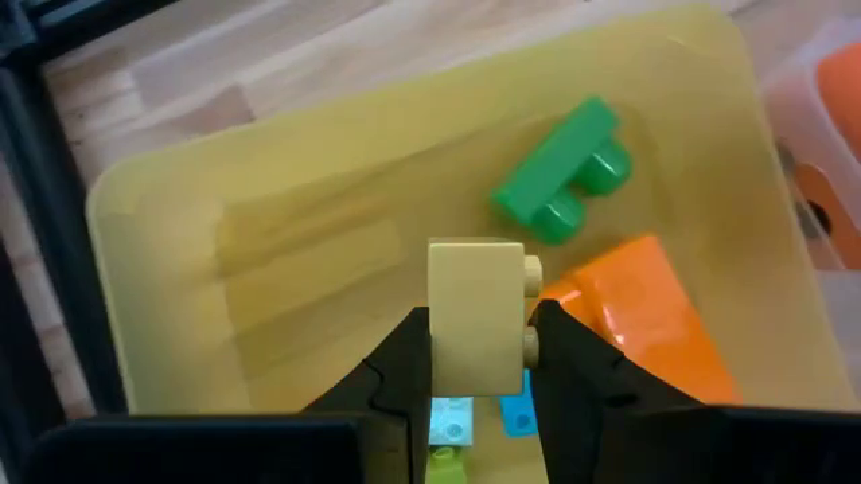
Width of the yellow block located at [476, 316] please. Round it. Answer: 2 centimetres.
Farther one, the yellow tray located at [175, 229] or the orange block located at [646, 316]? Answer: The yellow tray.
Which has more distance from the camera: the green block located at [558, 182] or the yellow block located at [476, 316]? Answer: The green block.
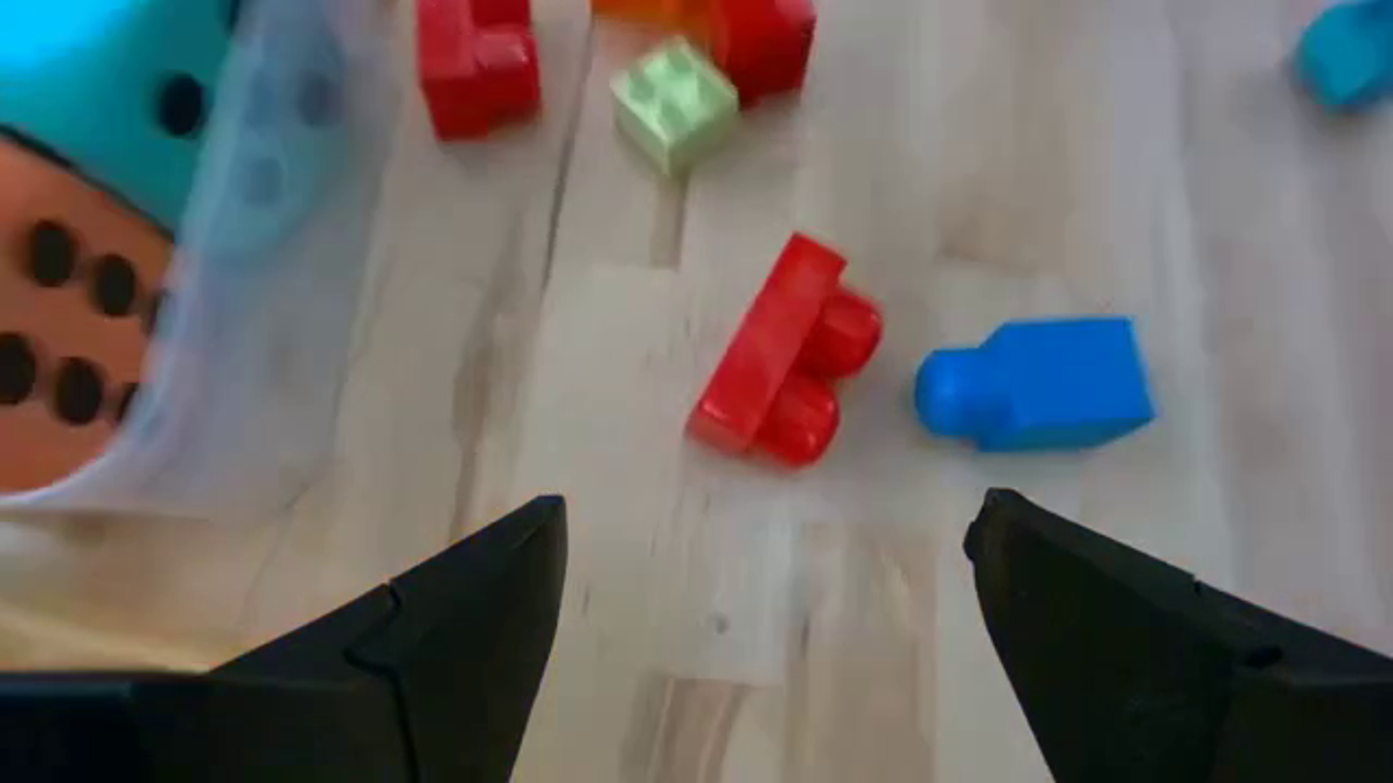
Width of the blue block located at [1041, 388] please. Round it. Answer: 4 centimetres.
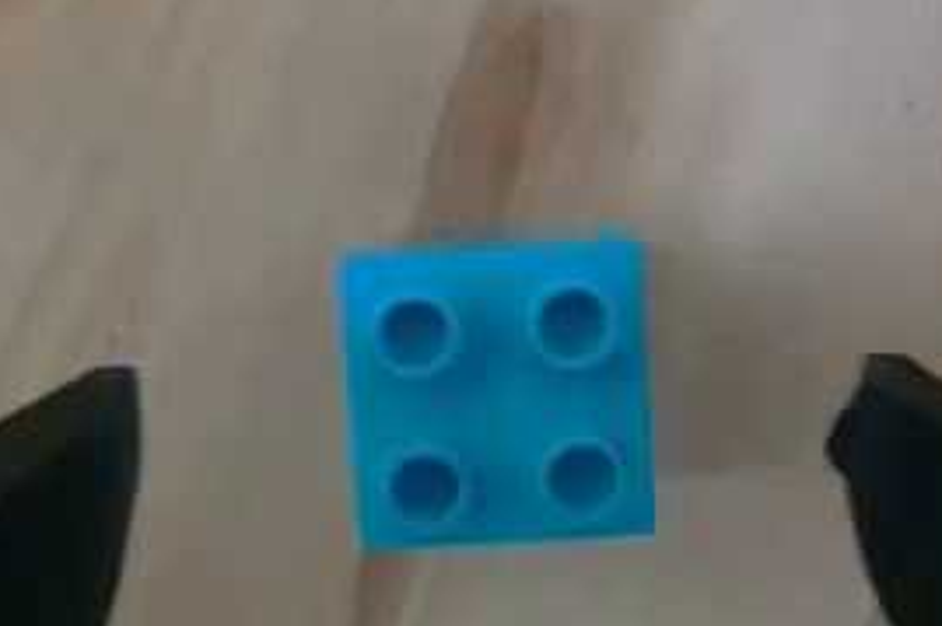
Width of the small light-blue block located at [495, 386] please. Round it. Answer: 3 centimetres.
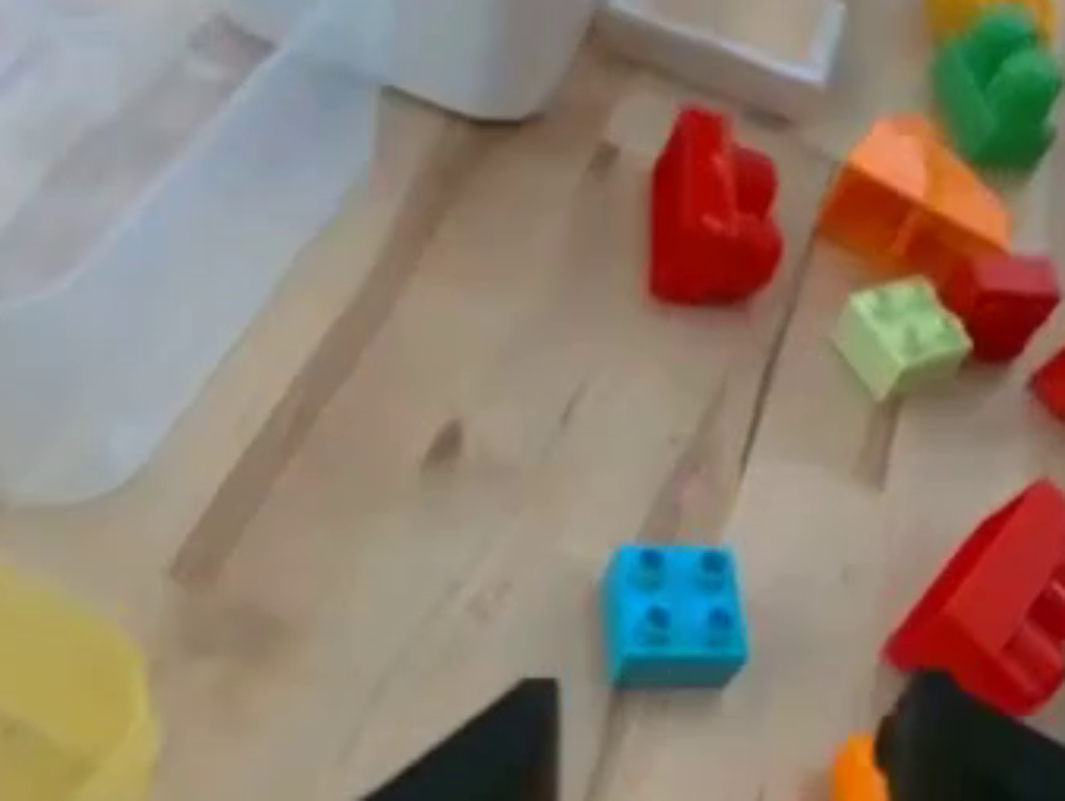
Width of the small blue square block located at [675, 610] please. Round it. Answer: 3 centimetres.
